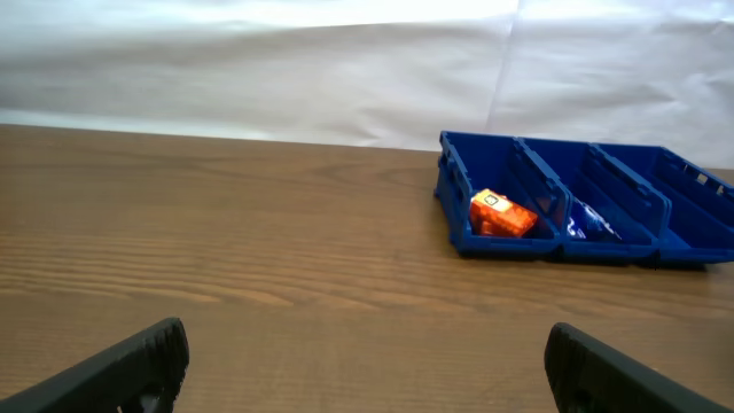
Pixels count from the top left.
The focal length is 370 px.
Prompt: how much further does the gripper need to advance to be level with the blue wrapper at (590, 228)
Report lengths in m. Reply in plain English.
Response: The approach depth from the fingertips to the blue wrapper at (590, 228) is about 0.290 m.

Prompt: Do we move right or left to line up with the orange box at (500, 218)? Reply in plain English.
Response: For alignment with the orange box at (500, 218), the direction of travel is right.

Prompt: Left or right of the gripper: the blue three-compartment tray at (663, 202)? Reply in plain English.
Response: The side of the gripper that the blue three-compartment tray at (663, 202) is on is the right.

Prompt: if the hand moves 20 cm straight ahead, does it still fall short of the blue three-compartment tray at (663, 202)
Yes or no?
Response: yes

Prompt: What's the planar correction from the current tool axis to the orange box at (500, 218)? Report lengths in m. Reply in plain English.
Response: To center the orange box at (500, 218) on the tool axis, the gripper moves 0.128 m to the right and 0.107 m down.

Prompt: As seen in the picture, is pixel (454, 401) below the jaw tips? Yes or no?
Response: Yes.

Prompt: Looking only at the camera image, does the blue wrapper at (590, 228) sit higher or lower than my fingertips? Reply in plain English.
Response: In the camera image, the blue wrapper at (590, 228) appears higher than the fingertips.

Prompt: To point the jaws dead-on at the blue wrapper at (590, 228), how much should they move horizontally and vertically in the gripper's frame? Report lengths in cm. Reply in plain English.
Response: In the gripper frame, pointing the fingers straight at the blue wrapper at (590, 228) calls for a shift of 23.0 cm to the right and 12.4 cm down.

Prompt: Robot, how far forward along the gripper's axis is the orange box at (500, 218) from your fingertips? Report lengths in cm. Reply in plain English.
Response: The fingertips would draw level with the orange box at (500, 218) after a forward move of 27.5 cm.

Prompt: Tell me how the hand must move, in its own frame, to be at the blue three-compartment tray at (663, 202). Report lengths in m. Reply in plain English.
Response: Measured from the fingertips in the gripper's own frame, the blue three-compartment tray at (663, 202) lies 0.278 m to the right, 0.081 m down and 0.269 m forward.

